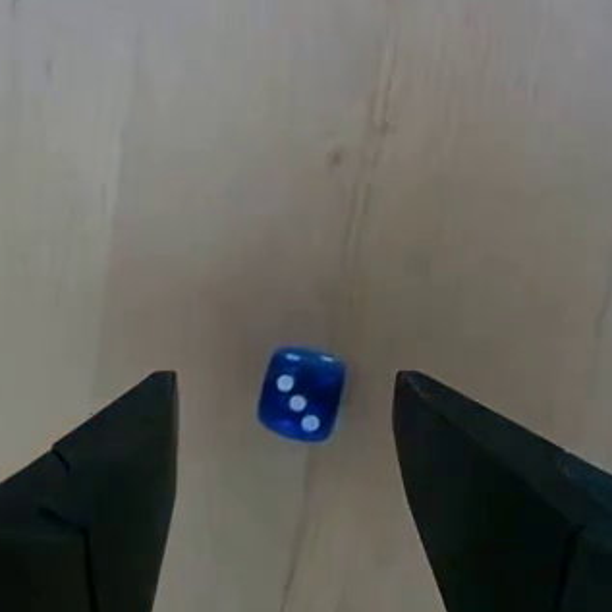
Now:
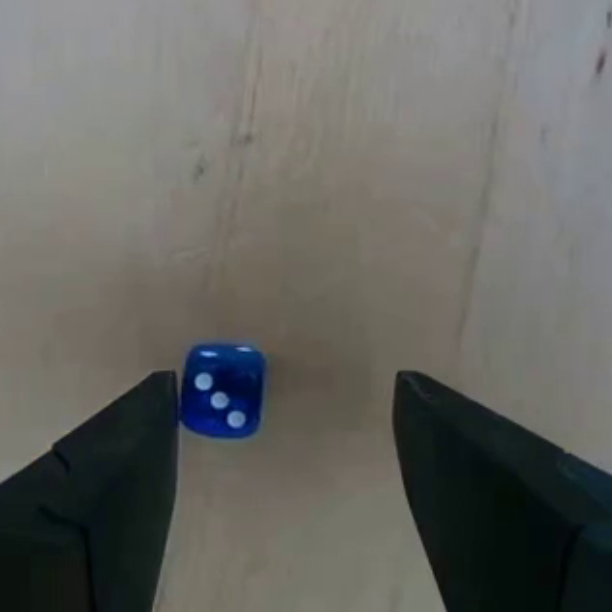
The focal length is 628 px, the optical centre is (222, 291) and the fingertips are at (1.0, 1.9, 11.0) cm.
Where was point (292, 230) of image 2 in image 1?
[425, 221]
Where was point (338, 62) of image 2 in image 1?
[476, 49]
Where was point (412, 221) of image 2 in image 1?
[550, 211]
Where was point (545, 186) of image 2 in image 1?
out of view
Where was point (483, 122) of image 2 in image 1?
out of view
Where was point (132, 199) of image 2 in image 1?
[267, 193]
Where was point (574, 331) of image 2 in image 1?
out of view
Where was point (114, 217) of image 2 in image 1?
[250, 212]
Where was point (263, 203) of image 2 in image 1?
[397, 194]
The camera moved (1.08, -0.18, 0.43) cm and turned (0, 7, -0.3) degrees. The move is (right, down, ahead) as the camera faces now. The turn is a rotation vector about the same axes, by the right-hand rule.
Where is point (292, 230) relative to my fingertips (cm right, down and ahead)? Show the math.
Same point in image 1: (425, 221)
Lens distortion: small
With the camera's turn undone = (425, 221) rotated by (0, -7, 0.3) degrees = (343, 224)
Parallax in x = 343 − 292 = 51 px
Pixels from centre = 343 − 222 = 121 px
Depth = (focal length × move right − pixels from centre × move ahead) ÷ parallax = (628 × 1.08 − 121 × 0.43) ÷ 51 = (678.24 − 52.03) ÷ 51 = 626.21 ÷ 51 = 12.3 cm
Right of the camera = (x − centre x) × depth ÷ focal length = (292 − 222) × 12.3 ÷ 628 = 1.4 cm
Down from the camera = (y − centre y) × depth ÷ focal length = (230 − 291) × 12.3 ÷ 628 = -1.2 cm
Offset = (right, down, depth) − fingertips = (1.4, -1.2, 12.3) − (1.0, 1.9, 11.0) = (0.4, -3.1, 1.3) cm
If I closed now, would that point be between the fingertips? no
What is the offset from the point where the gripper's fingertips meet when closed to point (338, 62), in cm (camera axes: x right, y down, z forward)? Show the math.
Same point in image 1: (476, 49)
Lens distortion: small
With the camera's turn undone = (476, 49) rotated by (0, -7, 0.3) degrees = (392, 60)
Parallax in x = 392 − 338 = 54 px
Pixels from centre = 392 − 222 = 170 px
Depth = (focal length × move right − pixels from centre × move ahead) ÷ parallax = (628 × 1.08 − 170 × 0.43) ÷ 54 = (678.24 − 73.1) ÷ 54 = 605.14 ÷ 54 = 11.2 cm
Right of the camera = (x − centre x) × depth ÷ focal length = (338 − 222) × 11.2 ÷ 628 = 2.1 cm
Down from the camera = (y − centre y) × depth ÷ focal length = (62 − 291) × 11.2 ÷ 628 = -4.1 cm
Offset = (right, down, depth) − fingertips = (2.1, -4.1, 11.2) − (1.0, 1.9, 11.0) = (1.1, -6.0, 0.2) cm
If I closed now, would that point be between the fingertips? no
